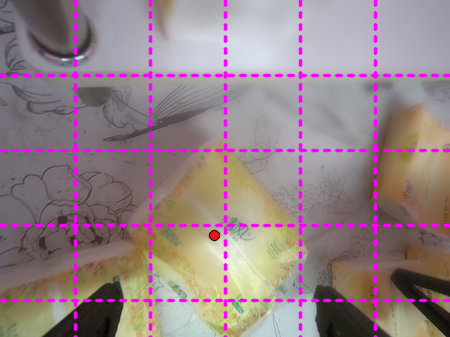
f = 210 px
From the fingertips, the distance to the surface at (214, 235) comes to 66 millimeters.
